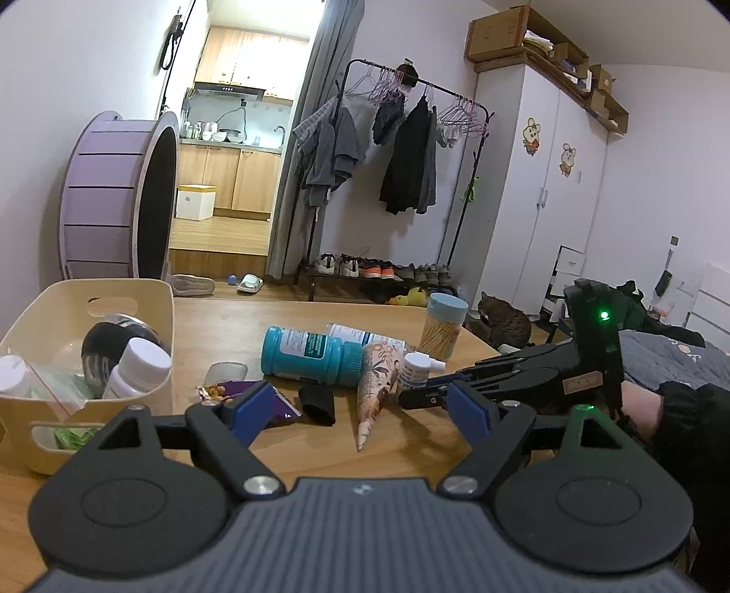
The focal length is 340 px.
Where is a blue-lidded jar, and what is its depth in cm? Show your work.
Location: (297, 355)
Opposite edges: (262, 349), (361, 365)
Apparent size = sqrt((361 - 262)^2 + (365 - 349)^2) = 100 px
Real size ≈ 9.3 cm
Depth = focal length * real size / apparent size = 340 * 9.3 / 100 = 31.6 cm
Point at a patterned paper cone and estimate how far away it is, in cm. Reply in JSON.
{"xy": [381, 359], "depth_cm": 32.3}
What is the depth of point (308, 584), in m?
0.04
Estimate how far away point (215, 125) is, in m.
3.06
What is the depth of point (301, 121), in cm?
178.6
